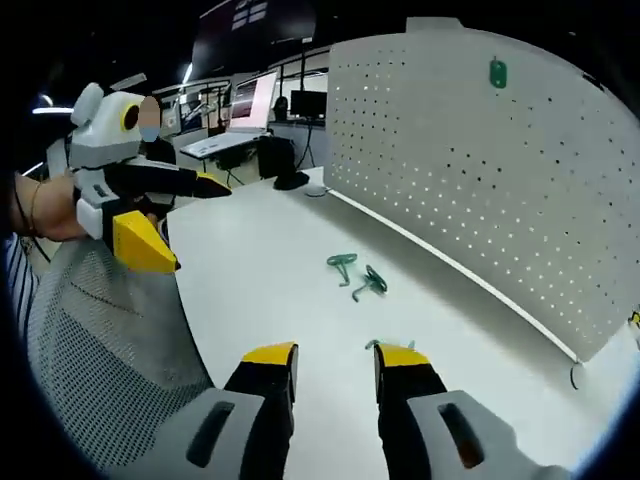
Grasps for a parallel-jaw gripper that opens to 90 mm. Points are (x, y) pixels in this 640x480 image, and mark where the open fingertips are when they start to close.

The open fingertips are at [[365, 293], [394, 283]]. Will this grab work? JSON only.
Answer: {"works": true}

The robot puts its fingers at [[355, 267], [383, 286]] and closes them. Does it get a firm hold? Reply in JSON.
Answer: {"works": false, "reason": "finger_hits_object"}

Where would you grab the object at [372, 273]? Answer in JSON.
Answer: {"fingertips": [[360, 265], [392, 300]]}

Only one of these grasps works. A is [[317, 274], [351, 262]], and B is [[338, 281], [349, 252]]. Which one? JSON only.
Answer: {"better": "B", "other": "finger_hits_object"}

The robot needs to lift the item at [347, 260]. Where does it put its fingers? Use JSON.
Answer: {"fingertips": [[331, 274], [350, 252]]}

